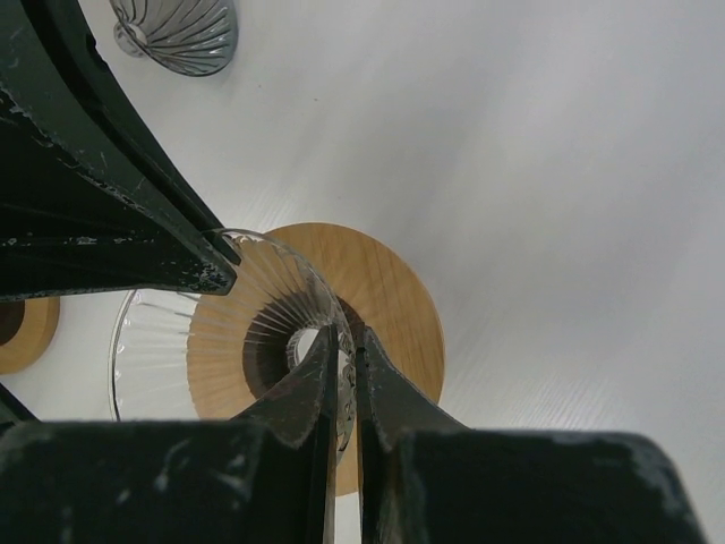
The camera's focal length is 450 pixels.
Is it more than 31 inches from the camera to the spot at pixel <214, 188>? Return a boolean. False
Which is more close to camera, the spot at pixel <22, 122> or the spot at pixel <512, 299>? spot at pixel <22, 122>
whats closer to the camera the spot at pixel <168, 382> or the spot at pixel <375, 65> spot at pixel <168, 382>
Kindly provide the distance between the spot at pixel <33, 366> and the spot at pixel <168, 382>. (Unit: inches) 12.0
What is the depth value of the spot at pixel <33, 366> (inches)? 16.0
How far does the camera sit from the spot at pixel <613, 69> (inches)? 12.2
